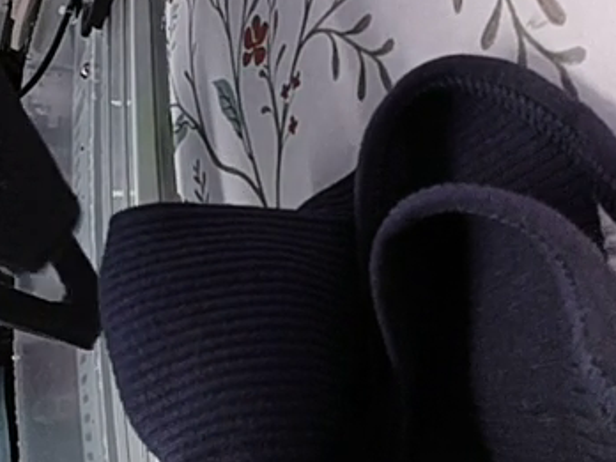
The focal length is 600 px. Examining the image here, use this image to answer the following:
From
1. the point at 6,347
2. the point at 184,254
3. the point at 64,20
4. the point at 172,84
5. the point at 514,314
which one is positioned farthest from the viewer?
the point at 6,347

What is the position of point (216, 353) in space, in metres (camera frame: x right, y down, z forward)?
(-0.012, 0.017, 0.082)

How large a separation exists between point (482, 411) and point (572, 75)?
0.049 m

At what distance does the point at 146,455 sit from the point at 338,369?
0.173 meters

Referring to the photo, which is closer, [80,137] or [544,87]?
[544,87]

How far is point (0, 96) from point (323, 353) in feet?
0.248

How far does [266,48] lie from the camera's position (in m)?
0.160

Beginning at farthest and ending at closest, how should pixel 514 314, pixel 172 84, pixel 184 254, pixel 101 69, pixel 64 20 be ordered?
pixel 64 20
pixel 101 69
pixel 172 84
pixel 184 254
pixel 514 314

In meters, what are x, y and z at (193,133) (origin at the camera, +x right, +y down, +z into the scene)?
(-0.039, -0.033, 0.200)

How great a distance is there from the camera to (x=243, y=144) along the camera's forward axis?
0.168 meters

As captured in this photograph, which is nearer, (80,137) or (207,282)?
(207,282)

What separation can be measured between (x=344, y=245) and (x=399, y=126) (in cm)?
2.1

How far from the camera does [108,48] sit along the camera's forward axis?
0.322 meters

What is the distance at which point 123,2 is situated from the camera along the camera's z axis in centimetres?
30.6

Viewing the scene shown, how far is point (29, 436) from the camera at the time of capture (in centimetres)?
54.9

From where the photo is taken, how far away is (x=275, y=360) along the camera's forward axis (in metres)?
0.083

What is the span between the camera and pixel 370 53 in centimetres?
12.1

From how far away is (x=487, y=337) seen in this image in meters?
0.076

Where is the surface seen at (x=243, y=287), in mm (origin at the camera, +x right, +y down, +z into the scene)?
(-9, 8, 88)

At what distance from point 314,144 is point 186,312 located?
0.064 metres

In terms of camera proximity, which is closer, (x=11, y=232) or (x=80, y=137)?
(x=11, y=232)

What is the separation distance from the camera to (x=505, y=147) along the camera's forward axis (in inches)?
3.27
